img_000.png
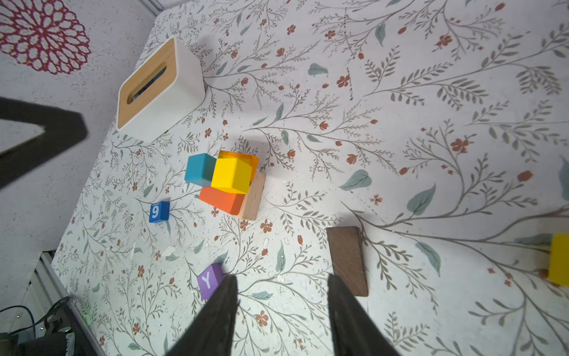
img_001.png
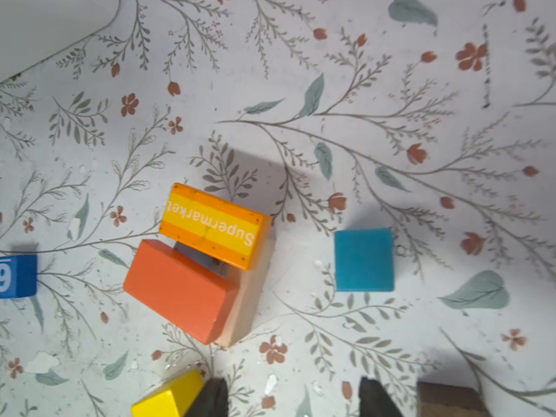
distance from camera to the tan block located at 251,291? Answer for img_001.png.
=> about 0.193 meters
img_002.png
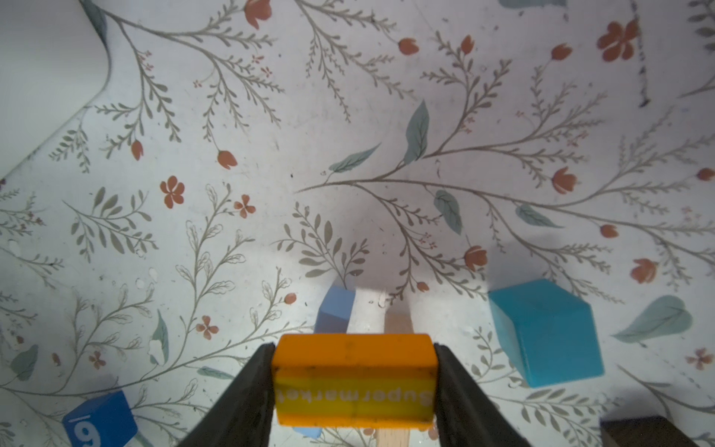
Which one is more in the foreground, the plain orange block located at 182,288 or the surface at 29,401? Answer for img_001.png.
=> the plain orange block located at 182,288
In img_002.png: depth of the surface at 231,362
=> about 0.154 meters
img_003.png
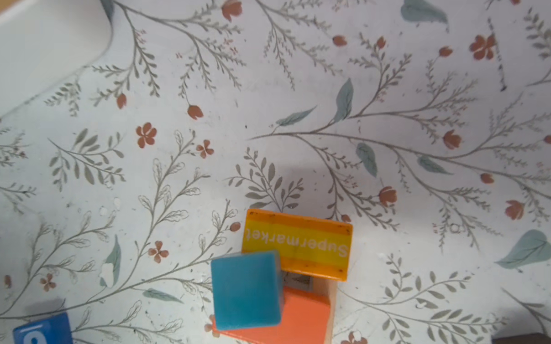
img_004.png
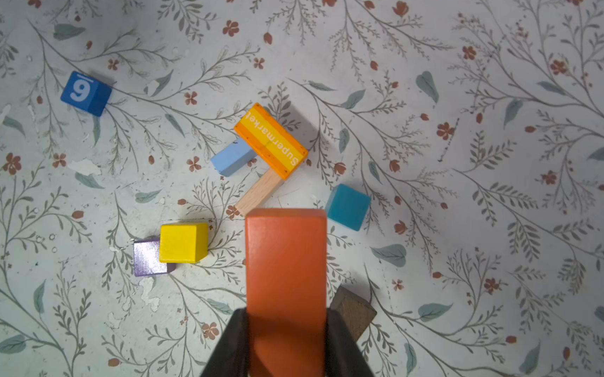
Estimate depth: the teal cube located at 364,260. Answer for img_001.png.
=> about 0.165 meters
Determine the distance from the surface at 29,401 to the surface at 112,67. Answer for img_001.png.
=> about 0.248 meters
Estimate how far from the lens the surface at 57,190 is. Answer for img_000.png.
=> about 0.536 meters
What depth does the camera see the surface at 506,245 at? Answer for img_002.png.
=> about 0.127 meters
